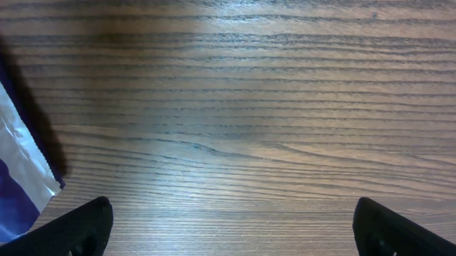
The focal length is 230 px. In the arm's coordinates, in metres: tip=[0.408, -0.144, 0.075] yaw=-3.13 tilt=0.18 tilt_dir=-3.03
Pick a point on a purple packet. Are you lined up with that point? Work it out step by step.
Purple packet: at (21, 185)
Where the gripper would land: (208, 127)
Offset right in the image ~ -0.103 m
Offset up in the image ~ -0.009 m
Image right, in the arm's axes = (cos(yaw), sin(yaw)) = (cos(-3.13), sin(-3.13)) = (-1.000, -0.012)
Image up, in the arm's axes = (-sin(yaw), cos(yaw)) = (0.012, -1.000)
Move = offset right * image right + offset up * image up = -0.103 * (-1.000, -0.012) + (-0.009) * (0.012, -1.000) = (0.103, 0.010) m
New position = tip + move = (0.408, -0.144) + (0.103, 0.010) = (0.511, -0.134) m
Length of the move = sqrt(0.103**2 + 0.010**2) = 0.103 m
Lined up (within 0.02 m)? 0.103 >= 0.02, so no
